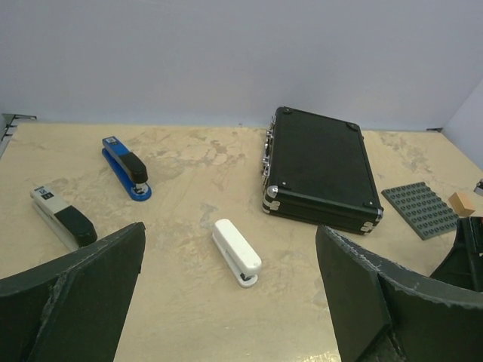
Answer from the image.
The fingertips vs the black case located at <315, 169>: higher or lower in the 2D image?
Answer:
lower
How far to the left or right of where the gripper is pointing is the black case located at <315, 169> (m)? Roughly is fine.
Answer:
0.14 m to the right
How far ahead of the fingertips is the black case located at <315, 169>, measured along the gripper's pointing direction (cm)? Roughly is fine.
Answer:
31 cm
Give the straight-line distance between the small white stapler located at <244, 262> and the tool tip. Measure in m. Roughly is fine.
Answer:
0.27 m
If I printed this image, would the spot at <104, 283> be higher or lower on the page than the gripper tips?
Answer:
lower
